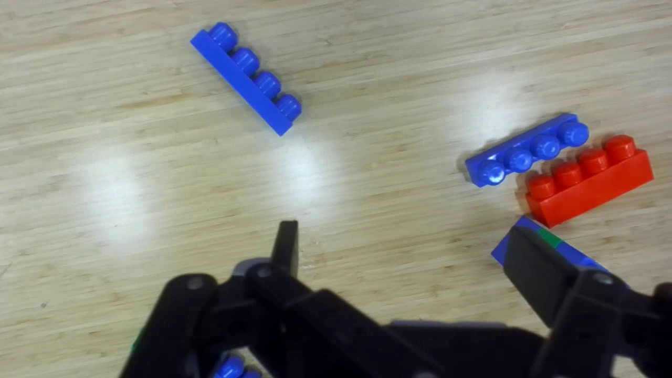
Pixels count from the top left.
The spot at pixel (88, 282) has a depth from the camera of 47.0 cm.
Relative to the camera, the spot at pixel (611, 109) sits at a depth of 45.3 cm.
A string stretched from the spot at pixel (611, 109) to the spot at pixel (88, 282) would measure 65.9 cm.
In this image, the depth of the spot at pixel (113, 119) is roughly 41.9 cm.
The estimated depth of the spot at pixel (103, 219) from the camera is 44.9 cm.
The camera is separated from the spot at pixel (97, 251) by 45.9 cm.
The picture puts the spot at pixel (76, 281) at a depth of 46.8 cm.
